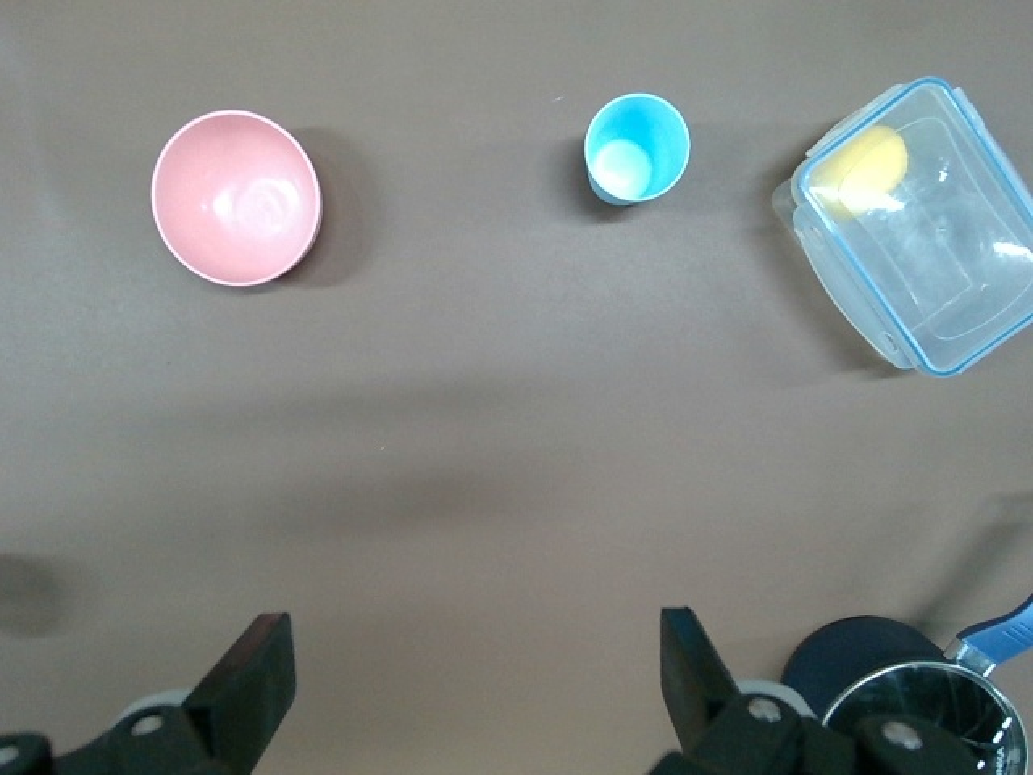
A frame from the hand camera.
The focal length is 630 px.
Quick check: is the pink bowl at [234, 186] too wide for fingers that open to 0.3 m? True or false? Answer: False.
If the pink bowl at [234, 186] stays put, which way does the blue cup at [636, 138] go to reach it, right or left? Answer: Left.
